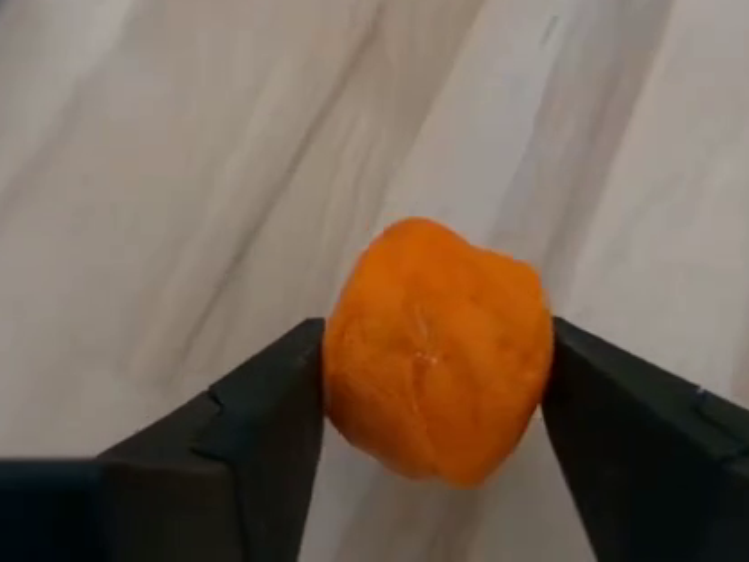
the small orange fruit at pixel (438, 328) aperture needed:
34 millimetres
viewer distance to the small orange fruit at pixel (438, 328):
85 millimetres
